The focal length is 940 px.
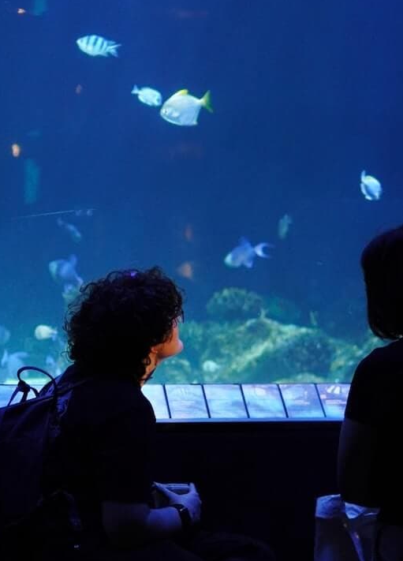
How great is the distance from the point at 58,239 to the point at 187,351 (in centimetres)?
865

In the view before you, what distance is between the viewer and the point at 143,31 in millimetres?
25833

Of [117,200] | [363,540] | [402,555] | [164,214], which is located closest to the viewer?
[402,555]

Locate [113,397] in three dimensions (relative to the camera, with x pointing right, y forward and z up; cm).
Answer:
(-23, 248, -31)

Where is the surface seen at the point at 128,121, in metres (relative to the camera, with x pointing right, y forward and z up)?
(-2.61, 33.35, 5.60)

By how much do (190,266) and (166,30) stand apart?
8.24 m

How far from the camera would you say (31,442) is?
2518 millimetres

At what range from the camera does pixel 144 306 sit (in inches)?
105

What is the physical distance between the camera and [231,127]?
3015cm

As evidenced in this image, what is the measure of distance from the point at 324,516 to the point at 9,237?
20.3 metres

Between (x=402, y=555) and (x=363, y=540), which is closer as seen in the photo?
(x=402, y=555)

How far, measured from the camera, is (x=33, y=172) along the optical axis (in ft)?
50.0

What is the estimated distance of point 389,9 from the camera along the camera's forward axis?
30485 mm

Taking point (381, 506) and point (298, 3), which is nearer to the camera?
point (381, 506)

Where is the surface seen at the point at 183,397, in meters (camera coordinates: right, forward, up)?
(-0.08, 3.93, -0.49)

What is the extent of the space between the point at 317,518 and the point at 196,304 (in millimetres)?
13628

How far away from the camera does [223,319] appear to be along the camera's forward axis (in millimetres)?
13795

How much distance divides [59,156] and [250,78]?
10.5 metres

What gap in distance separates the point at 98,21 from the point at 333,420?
25283 millimetres

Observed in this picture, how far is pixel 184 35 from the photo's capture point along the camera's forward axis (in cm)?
2628

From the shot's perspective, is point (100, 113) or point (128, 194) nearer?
point (128, 194)

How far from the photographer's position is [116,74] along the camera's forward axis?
2900 cm

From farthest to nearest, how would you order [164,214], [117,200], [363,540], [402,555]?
[117,200] → [164,214] → [363,540] → [402,555]
